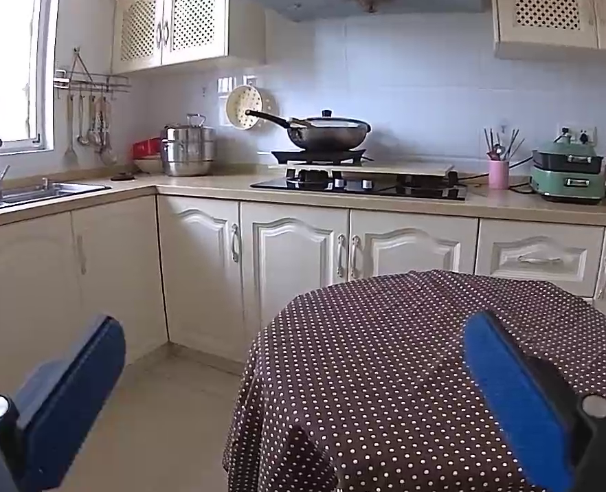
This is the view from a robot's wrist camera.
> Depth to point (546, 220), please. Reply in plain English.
About 1.10 m.
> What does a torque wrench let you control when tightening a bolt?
It lets you control how much turning force is applied to the bolt.
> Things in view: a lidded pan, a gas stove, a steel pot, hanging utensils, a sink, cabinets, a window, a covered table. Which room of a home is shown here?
Kitchen
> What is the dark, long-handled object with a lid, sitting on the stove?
A wok or frying pan
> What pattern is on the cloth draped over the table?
It has small, light polka dots on a dark brown background.
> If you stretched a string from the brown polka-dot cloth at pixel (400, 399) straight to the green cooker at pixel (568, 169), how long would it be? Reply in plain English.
About 1.08 m apart.
